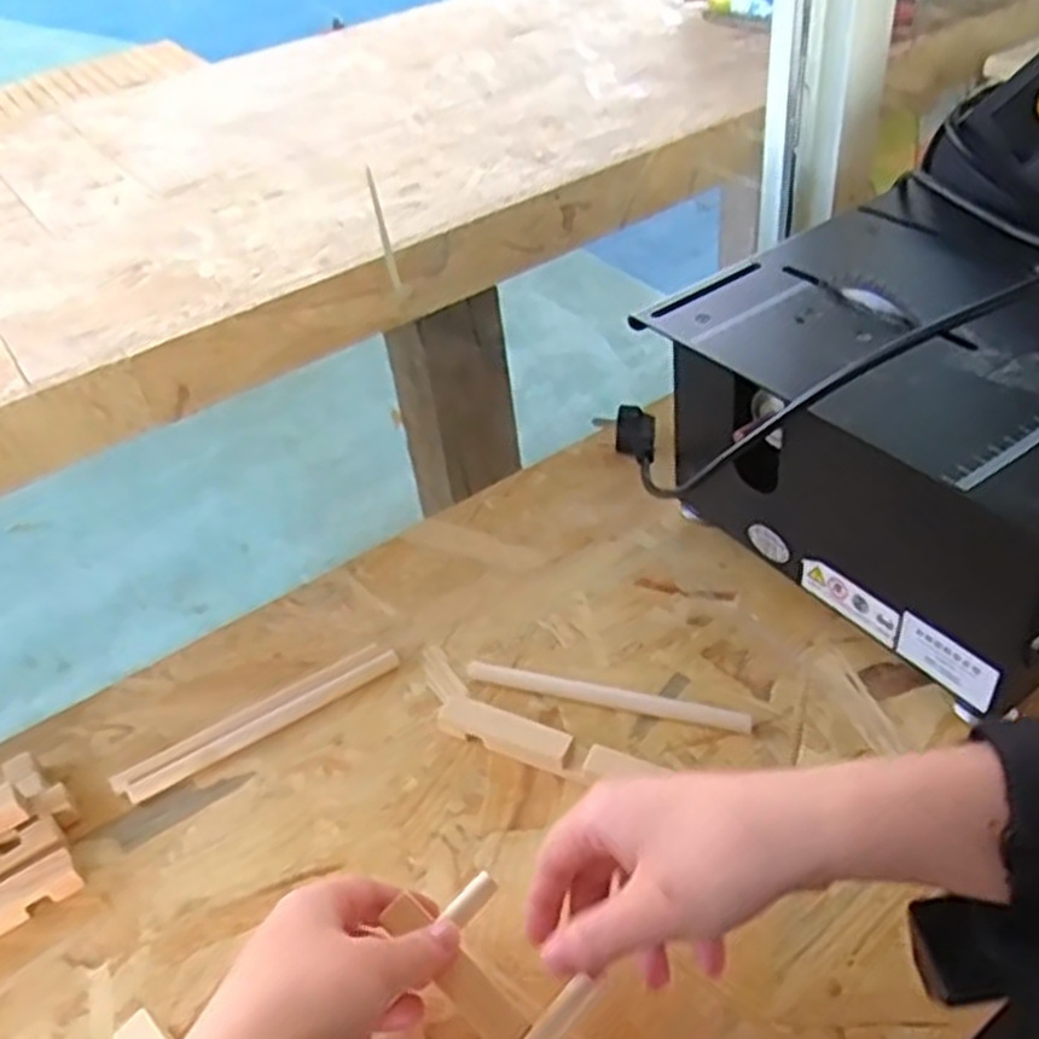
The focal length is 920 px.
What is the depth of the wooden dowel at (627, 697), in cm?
48.0
